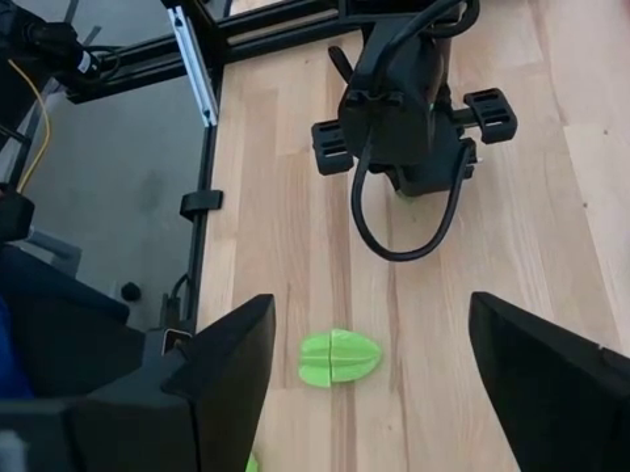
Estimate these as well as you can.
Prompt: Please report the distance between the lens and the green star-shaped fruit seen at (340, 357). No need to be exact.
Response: Roughly 387 millimetres.

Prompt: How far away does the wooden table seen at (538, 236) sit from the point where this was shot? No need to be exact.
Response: Roughly 403 millimetres.

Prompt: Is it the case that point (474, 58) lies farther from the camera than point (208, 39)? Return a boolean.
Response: False

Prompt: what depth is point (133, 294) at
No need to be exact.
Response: Roughly 1562 millimetres.

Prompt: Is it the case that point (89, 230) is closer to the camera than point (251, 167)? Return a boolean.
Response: False

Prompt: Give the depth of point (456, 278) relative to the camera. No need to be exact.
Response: Roughly 414 millimetres.

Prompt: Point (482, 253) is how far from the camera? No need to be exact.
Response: Roughly 415 millimetres.

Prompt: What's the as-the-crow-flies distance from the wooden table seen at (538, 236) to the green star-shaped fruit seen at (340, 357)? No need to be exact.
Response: Roughly 223 millimetres.

